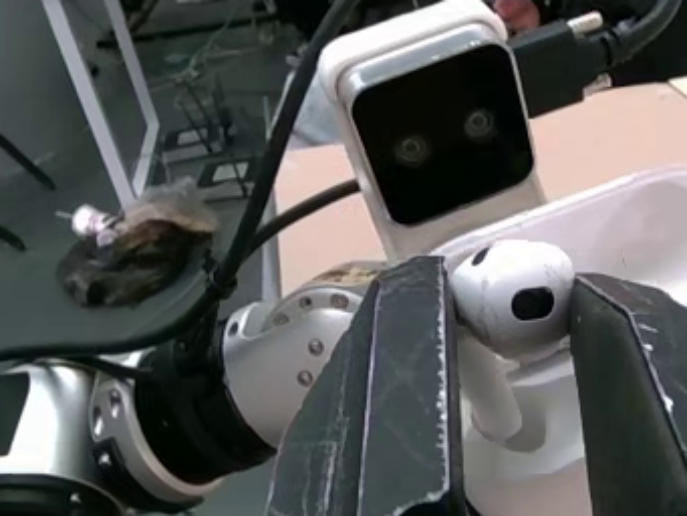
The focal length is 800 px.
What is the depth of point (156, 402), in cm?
29.2
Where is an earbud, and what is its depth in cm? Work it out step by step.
Position in the image: (514, 287)
Edges: (512, 240), (512, 357)
Size in pixels = 357 − 240 = 117 px
Real size ≈ 1.6 cm
Depth = focal length × real size / size in pixels = 800 × 1.6 / 117 = 10.9 cm
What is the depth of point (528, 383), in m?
0.116
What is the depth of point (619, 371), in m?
0.076
